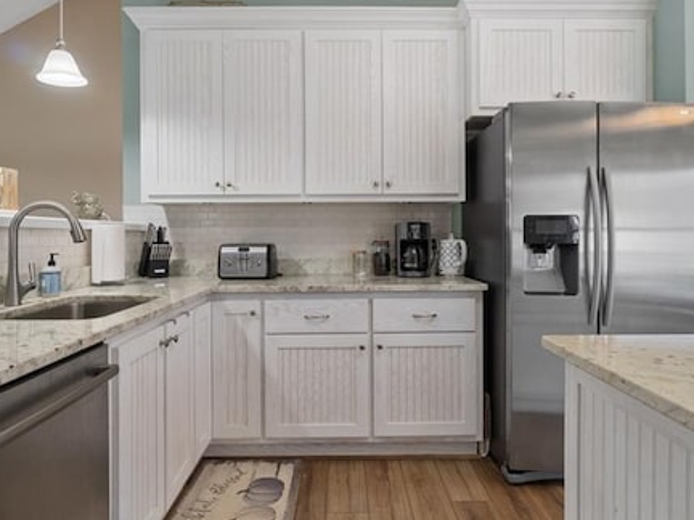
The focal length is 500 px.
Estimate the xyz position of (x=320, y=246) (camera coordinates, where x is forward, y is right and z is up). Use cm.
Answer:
(310, -16, 9)

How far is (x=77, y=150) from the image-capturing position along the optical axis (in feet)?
14.5

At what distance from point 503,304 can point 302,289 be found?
3.15 feet

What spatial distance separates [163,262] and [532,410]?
2.08 m

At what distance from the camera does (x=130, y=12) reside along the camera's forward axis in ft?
8.79

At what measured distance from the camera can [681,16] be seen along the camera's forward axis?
94.3 inches

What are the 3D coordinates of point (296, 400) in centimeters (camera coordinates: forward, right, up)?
(254, -25, -70)

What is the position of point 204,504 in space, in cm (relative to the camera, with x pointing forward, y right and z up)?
(216, -60, -104)

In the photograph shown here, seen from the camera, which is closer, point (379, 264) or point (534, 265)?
point (534, 265)

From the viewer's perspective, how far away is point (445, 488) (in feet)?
7.54

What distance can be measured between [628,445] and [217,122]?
250 cm

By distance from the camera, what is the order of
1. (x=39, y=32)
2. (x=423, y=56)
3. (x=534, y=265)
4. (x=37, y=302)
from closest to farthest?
(x=37, y=302), (x=534, y=265), (x=423, y=56), (x=39, y=32)

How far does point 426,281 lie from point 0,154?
13.6 feet

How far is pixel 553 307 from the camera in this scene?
2.26 metres

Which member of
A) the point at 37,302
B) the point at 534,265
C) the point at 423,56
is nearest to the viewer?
the point at 37,302

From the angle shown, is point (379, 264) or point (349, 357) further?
point (379, 264)

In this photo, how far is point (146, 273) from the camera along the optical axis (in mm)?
2844

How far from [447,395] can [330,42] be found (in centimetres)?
202

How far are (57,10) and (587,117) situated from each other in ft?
15.0

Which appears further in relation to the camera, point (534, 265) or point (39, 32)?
point (39, 32)

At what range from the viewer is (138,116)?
3086 mm

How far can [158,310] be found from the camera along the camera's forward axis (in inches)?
66.7

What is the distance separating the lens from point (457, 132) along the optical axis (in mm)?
2776
